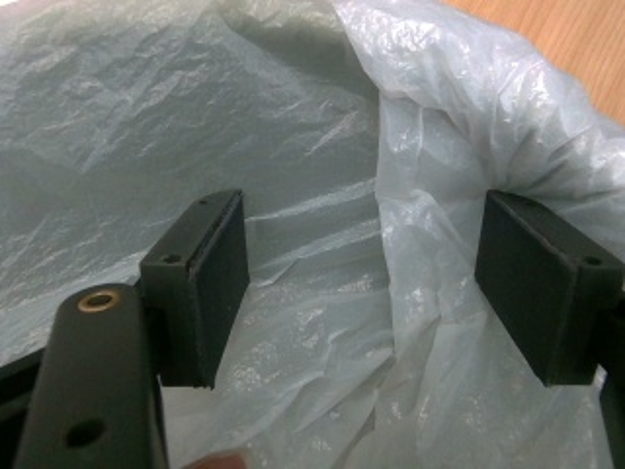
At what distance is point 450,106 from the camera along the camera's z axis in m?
0.091

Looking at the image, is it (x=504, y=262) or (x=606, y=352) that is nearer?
(x=606, y=352)

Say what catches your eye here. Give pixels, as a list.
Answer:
- crumpled bag (317, 147)

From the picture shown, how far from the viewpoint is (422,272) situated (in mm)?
115

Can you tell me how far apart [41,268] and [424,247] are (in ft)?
0.493

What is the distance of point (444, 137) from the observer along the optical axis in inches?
3.85

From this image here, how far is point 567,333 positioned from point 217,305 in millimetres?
67

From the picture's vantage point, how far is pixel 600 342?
72 mm

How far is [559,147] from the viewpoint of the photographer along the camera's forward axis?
8.4 cm

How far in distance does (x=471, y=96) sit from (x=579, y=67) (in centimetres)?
27.1

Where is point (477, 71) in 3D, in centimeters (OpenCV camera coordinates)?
(3.5, -3.4, 8.6)

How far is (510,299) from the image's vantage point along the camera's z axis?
0.299ft

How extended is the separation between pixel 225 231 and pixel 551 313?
6.9 centimetres

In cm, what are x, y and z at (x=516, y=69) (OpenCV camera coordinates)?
(4.3, -3.4, 8.5)

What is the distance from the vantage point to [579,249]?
0.246 feet

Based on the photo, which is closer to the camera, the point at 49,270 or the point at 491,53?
the point at 491,53

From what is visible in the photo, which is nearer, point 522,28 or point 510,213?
point 510,213

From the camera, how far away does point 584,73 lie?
0.288 m
